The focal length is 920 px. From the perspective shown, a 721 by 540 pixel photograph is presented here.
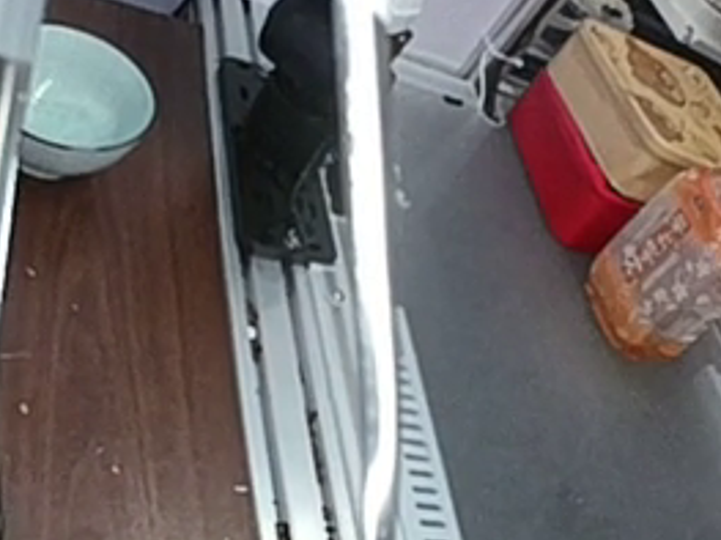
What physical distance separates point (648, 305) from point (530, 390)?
127 millimetres

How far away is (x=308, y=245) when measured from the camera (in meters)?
0.604

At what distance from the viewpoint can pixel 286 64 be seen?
22.62 inches

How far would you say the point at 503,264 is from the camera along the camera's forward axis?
0.718 meters

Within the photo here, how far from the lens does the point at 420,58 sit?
847 mm

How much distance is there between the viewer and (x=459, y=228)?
2.360ft

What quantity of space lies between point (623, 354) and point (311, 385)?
0.299 meters

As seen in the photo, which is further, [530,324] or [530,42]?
[530,42]

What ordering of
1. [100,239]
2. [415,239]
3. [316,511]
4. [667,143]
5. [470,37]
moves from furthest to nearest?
[470,37]
[667,143]
[415,239]
[100,239]
[316,511]

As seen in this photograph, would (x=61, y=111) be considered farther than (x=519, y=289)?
No

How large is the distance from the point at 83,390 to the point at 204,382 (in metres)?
0.071

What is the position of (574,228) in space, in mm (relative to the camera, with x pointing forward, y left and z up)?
(767, -181, 35)

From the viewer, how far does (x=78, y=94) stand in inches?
21.66

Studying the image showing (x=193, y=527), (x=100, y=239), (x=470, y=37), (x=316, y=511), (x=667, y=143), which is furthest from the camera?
(x=470, y=37)

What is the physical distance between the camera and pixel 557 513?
22.48 inches

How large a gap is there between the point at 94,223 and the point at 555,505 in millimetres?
338

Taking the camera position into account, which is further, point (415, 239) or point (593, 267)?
point (593, 267)

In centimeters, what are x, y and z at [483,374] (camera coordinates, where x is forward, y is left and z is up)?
(62.3, -8.4, -7.1)

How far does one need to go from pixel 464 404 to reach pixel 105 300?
23.9cm

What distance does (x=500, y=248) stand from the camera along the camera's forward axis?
0.729 meters

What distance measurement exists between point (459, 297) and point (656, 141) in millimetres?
219

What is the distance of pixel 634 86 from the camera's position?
772 mm

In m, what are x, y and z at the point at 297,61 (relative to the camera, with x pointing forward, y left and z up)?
(0.564, 0.039, 0.129)
